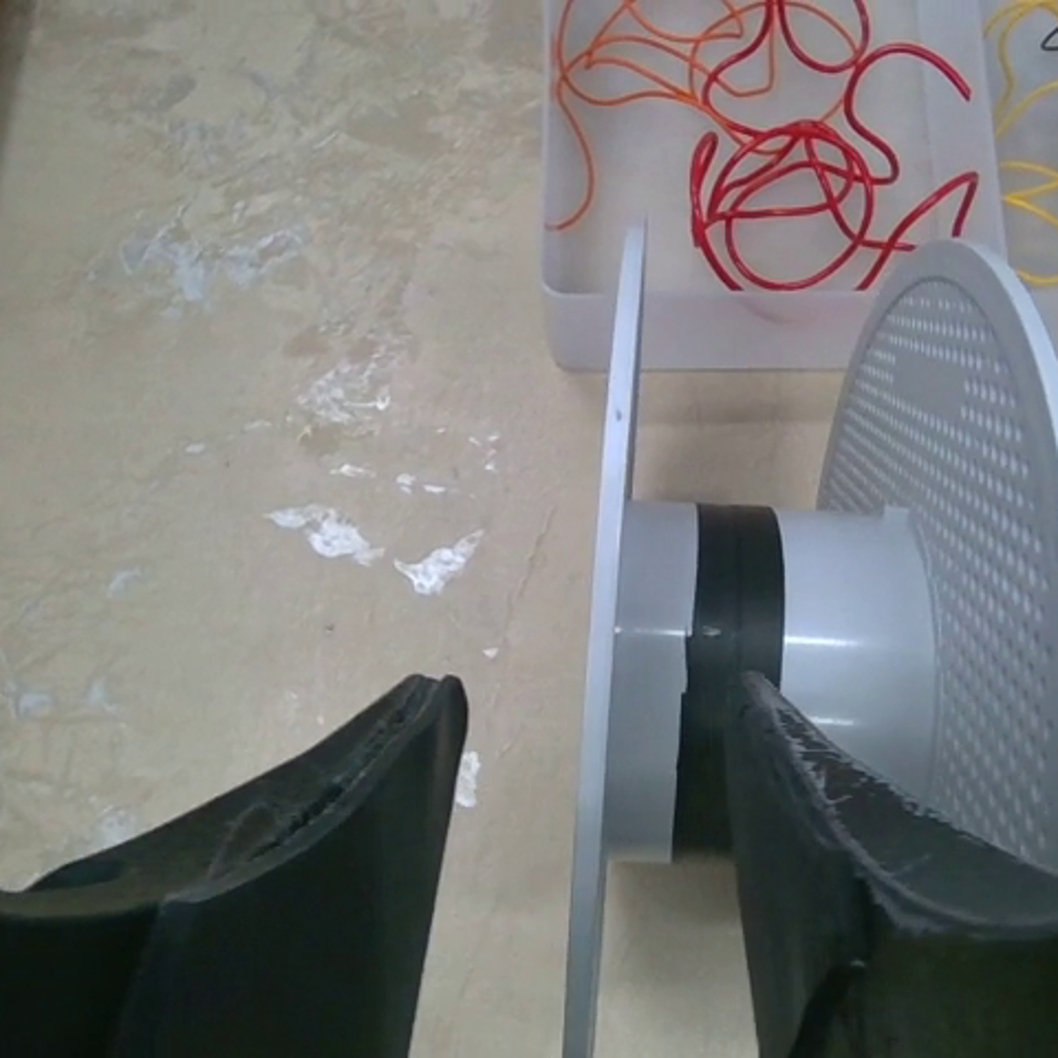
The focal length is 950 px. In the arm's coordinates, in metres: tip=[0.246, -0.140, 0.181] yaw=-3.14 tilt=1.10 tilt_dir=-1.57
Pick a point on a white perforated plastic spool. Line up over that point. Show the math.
White perforated plastic spool: at (951, 450)
Spot straight below the gripper: (599, 751)
Gap right in the picture ≈ 0.069 m
Gap up in the picture ≈ 0.051 m
Picture right, in the arm's axes = (cos(yaw), sin(yaw)) = (cos(-3.14), sin(-3.14)) = (-1.000, -0.002)
Picture up, in the arm's axes = (-sin(yaw), cos(yaw)) = (0.002, -1.000)
Move = gap right × picture right + gap up × picture up = 0.069 × (-1.000, -0.002) + 0.051 × (0.002, -1.000) = (-0.069, -0.051) m
Target = tip + move = (0.246, -0.140) + (-0.069, -0.051) = (0.177, -0.191) m
Length of the move = √((-0.069)² + (-0.051)²) = 0.086 m
Lined up already (within 0.02 m)? 0.086 ≥ 0.02, so no
